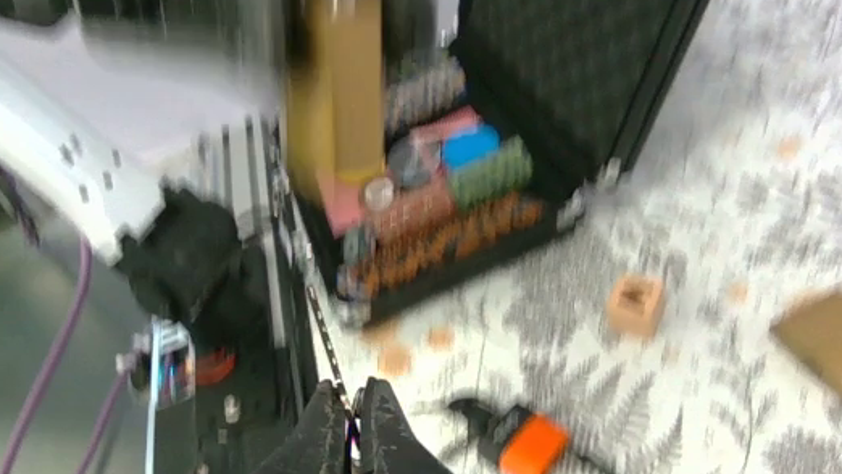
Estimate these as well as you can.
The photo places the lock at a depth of 41.4 cm.
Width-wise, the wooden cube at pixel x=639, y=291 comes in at 3.4 cm.
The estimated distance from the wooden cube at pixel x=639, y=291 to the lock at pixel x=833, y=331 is 11.2 cm.
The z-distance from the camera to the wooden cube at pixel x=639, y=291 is 46.3 cm.
